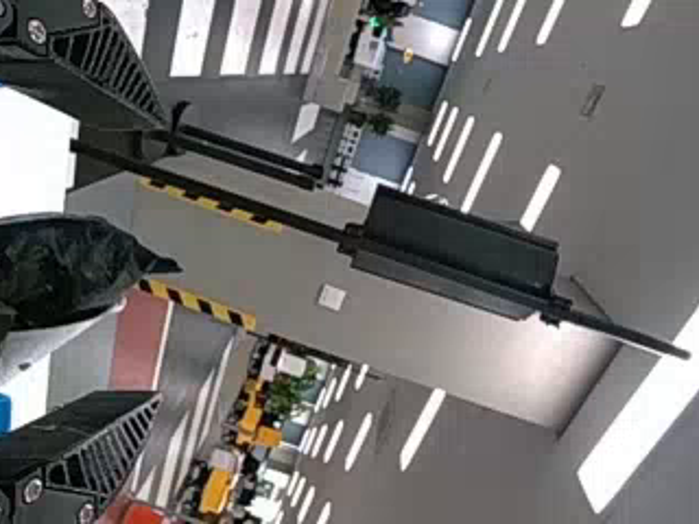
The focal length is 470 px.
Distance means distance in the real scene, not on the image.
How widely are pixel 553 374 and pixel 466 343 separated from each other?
50.5 centimetres

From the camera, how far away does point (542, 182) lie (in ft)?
13.90

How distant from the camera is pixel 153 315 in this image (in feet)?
11.63

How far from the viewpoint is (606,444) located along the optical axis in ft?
7.66

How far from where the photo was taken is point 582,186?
351.8 centimetres

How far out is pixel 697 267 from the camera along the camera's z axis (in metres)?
2.20

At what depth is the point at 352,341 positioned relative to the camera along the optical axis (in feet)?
8.56

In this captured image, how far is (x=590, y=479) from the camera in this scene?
7.764ft

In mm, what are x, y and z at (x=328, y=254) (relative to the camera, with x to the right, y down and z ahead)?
(-109, -40, 2436)

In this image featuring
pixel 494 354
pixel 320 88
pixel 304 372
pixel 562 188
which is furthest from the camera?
pixel 304 372

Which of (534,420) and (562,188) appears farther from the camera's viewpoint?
(562,188)

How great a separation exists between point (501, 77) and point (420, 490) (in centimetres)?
577.7

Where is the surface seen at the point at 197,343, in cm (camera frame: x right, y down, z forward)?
(-163.1, 87.9, 501.8)

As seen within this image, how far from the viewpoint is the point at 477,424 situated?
3.92m

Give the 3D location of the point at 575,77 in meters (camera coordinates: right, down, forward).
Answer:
(2.050, -1.682, 4.321)

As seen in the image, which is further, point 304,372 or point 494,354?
point 304,372

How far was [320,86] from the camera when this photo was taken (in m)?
6.50

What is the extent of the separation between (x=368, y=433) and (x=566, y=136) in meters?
5.51

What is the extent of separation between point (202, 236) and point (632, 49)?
332.1 centimetres

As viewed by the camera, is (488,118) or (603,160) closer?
(603,160)

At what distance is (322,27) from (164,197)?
4584 millimetres

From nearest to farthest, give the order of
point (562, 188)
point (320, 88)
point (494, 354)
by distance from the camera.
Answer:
point (494, 354) < point (562, 188) < point (320, 88)

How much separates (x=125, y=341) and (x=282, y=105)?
10.370 ft
